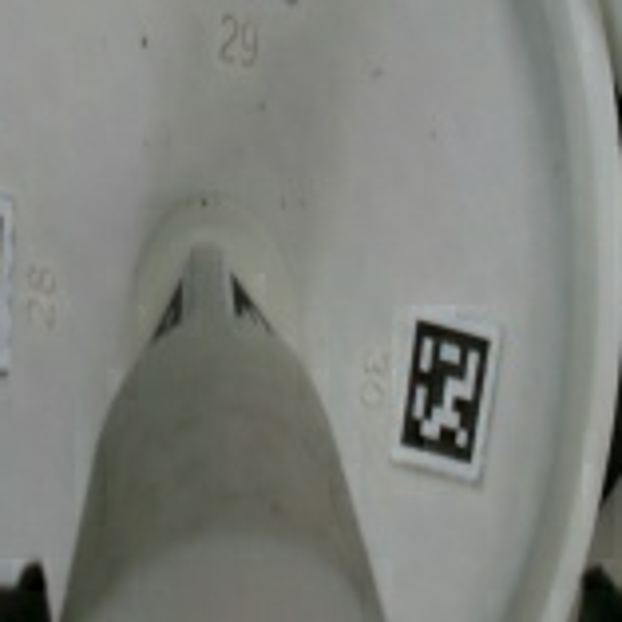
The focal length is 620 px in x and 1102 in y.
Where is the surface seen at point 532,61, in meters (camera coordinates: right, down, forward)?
(0.055, -0.035, 0.158)

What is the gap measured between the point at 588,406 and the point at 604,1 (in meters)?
0.057

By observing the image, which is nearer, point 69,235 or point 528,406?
point 69,235

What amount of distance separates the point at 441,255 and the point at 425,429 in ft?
0.089

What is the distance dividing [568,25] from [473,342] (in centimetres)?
4.9

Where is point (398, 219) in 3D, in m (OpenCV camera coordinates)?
(0.022, -0.013, 0.162)

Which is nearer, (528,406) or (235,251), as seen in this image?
(235,251)

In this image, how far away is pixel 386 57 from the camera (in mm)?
156

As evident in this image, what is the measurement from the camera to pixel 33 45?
14.3 cm

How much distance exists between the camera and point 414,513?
0.174 meters

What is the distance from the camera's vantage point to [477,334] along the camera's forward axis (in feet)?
0.556

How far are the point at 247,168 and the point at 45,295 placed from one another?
53mm

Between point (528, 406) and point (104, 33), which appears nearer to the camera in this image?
point (104, 33)

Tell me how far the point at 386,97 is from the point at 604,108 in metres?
0.051

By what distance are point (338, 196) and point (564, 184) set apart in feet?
0.186

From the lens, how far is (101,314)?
154 millimetres

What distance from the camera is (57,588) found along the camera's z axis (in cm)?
16.2

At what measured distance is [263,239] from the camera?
15.6 cm

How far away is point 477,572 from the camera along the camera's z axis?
17.8cm

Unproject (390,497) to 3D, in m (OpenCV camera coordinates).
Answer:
(0.021, 0.029, 0.173)

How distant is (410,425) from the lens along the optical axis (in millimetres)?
170
